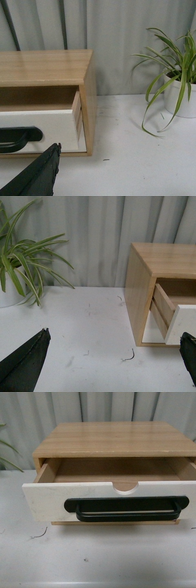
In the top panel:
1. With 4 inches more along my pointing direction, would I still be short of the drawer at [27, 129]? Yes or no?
yes
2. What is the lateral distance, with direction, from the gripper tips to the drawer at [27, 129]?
Something like 13.5 centimeters to the left.
